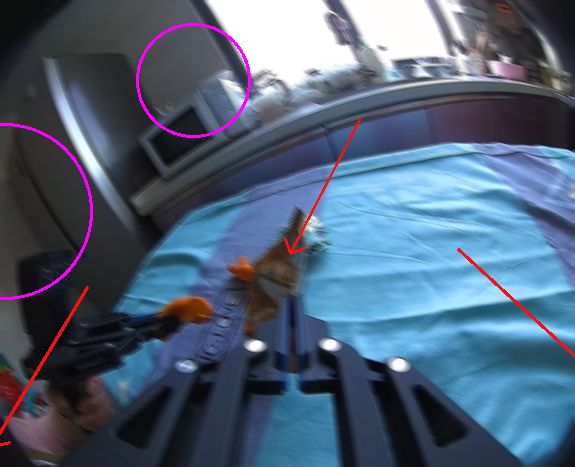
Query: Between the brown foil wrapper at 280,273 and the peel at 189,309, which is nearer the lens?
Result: Looks like the brown foil wrapper.
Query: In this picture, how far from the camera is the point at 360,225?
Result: That's 9.1 in.
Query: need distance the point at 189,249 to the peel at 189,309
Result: The distance is about 8.9 in.
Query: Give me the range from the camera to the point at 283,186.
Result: Somewhere near 15.1 in.
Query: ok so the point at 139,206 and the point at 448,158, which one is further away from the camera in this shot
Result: That would be the point at 139,206.
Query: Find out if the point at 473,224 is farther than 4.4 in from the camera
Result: Yes
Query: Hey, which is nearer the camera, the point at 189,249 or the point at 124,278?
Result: The point at 189,249 is nearer.
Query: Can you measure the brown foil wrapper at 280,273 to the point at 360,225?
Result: Approximately 5.1 in.
